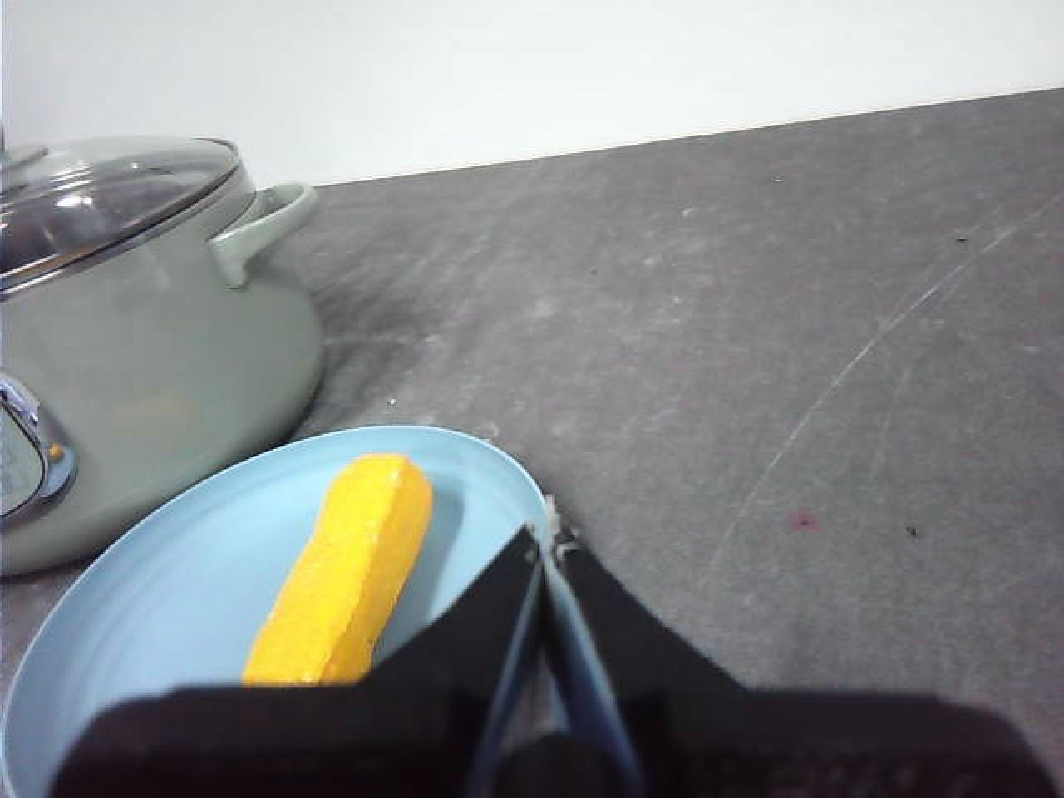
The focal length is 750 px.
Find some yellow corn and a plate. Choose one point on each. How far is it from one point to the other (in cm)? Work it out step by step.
Yellow corn: at (338, 597), depth ≈ 25.1 cm
Plate: at (172, 605), depth ≈ 31.0 cm
Offset across the image ≈ 8.6 cm
Depth offset = 31.0 - 25.1 = 5.9 cm
Straight-line distance = √(offset across the image² + depth offset²) = √(8.6² + 5.9²) = 10.4 cm
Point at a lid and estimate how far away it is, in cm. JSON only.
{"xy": [75, 198], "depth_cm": 44.1}
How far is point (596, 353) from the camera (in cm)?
42.6
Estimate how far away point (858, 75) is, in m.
0.668
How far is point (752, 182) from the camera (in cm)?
59.9
